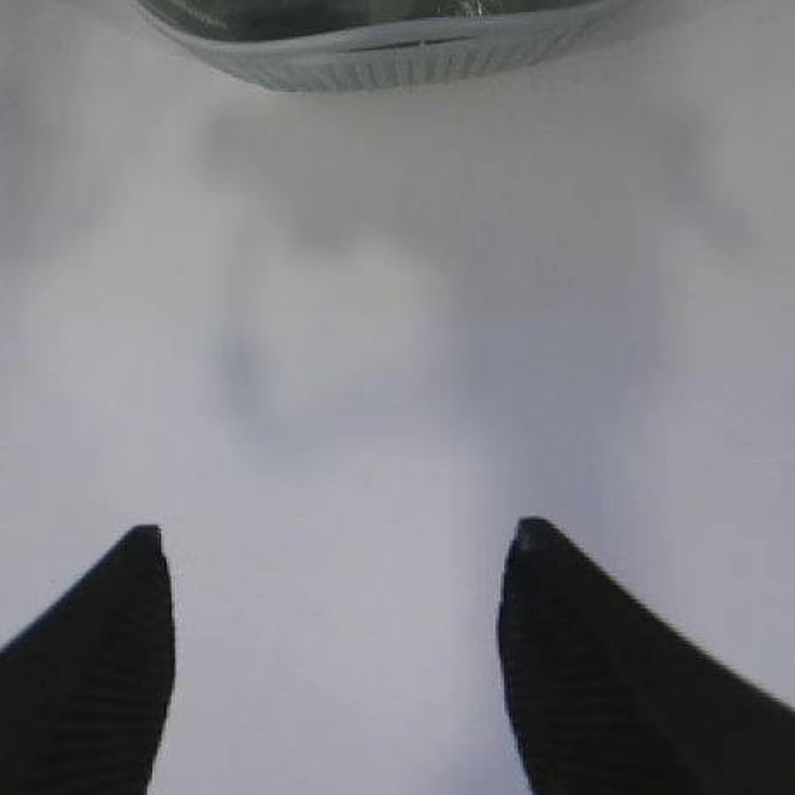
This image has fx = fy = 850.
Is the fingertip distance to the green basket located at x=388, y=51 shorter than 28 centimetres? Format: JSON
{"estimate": true}
